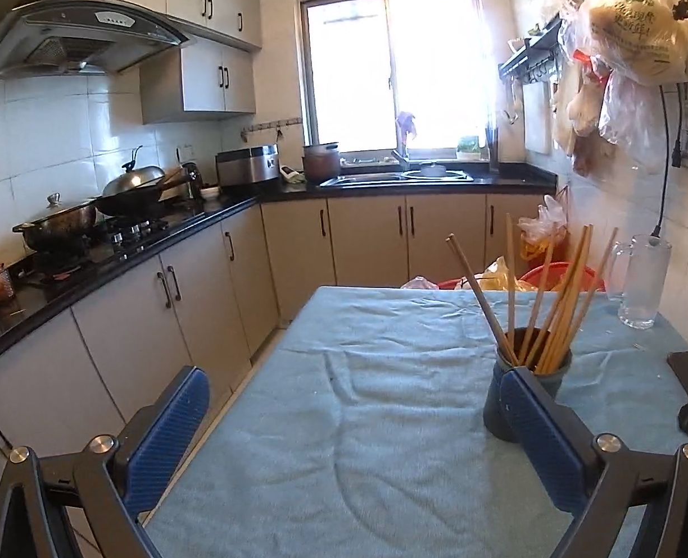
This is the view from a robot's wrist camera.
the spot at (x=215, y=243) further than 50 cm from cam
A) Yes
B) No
A

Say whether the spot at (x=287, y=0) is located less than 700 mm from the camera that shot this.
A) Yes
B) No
B

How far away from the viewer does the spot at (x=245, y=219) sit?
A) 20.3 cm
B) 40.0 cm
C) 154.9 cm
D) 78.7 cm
C

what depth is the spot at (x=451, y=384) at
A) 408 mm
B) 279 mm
A

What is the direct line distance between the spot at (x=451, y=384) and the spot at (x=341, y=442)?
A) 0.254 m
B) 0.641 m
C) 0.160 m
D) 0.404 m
C

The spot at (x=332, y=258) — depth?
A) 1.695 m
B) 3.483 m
A

